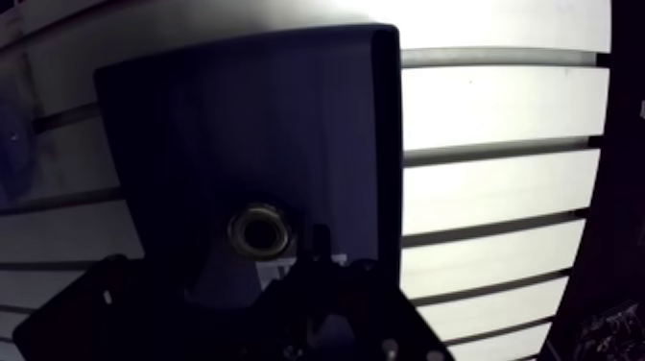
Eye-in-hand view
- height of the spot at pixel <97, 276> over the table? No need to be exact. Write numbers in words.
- Eighty millimetres
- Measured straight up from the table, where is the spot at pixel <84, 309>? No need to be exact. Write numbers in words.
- Ninety-five millimetres
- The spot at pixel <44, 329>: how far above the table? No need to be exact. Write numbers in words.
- One hundred ten millimetres
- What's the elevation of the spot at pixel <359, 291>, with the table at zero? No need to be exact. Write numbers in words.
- Eighty millimetres
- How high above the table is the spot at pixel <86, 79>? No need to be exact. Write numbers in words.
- Zero millimetres
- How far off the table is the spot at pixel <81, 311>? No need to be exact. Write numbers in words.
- Ninety-six millimetres
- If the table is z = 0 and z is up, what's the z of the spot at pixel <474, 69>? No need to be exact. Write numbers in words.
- Zero millimetres
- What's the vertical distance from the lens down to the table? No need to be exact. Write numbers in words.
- One hundred sixty-seven millimetres
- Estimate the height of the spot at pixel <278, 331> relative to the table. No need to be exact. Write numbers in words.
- One hundred five millimetres
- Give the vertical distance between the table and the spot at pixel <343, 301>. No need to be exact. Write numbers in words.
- Seventy-seven millimetres
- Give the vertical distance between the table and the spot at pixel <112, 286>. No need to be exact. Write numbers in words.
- Eighty-two millimetres
